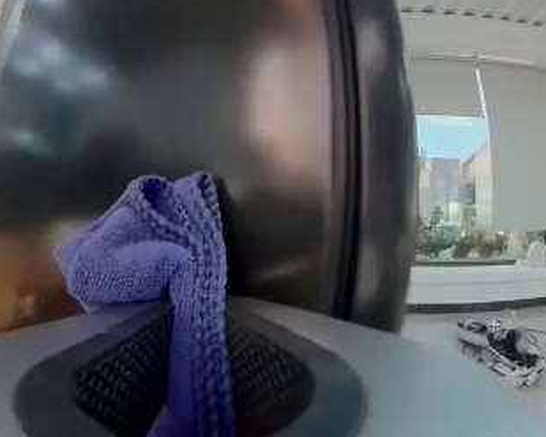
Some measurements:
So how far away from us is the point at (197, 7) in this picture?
roughly 4 in

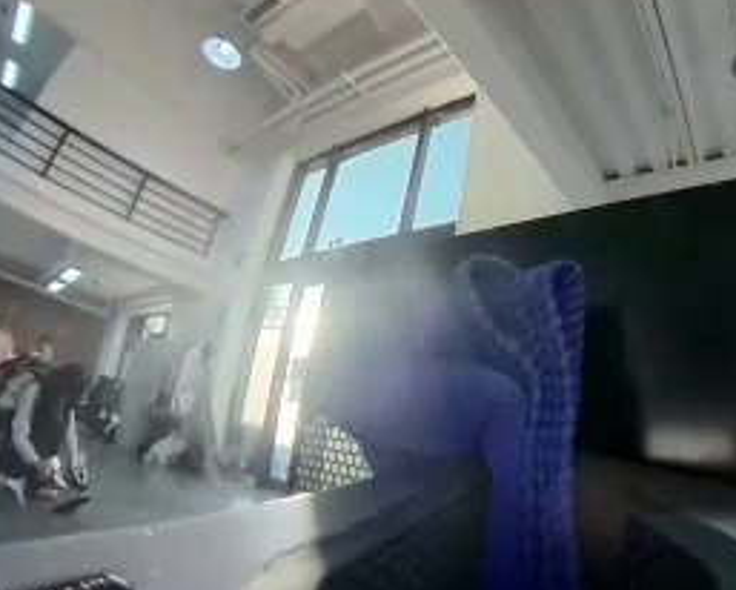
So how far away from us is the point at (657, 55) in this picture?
roughly 61 in

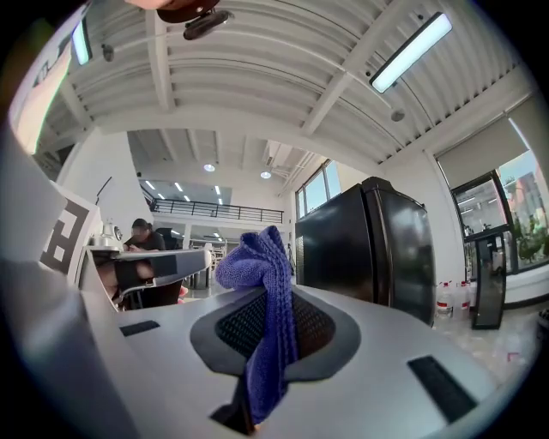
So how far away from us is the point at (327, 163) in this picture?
roughly 187 in

